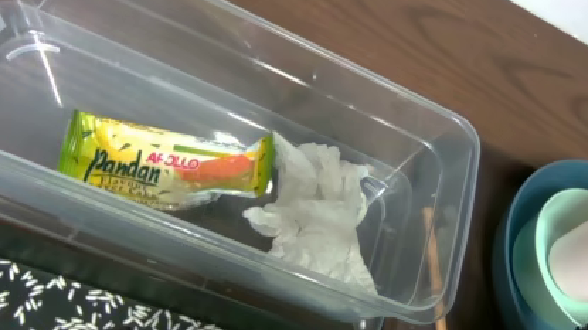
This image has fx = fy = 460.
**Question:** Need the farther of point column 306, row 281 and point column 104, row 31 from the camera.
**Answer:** point column 104, row 31

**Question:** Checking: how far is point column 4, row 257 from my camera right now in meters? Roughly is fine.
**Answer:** 0.28

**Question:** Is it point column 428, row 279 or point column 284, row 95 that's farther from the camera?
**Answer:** point column 284, row 95

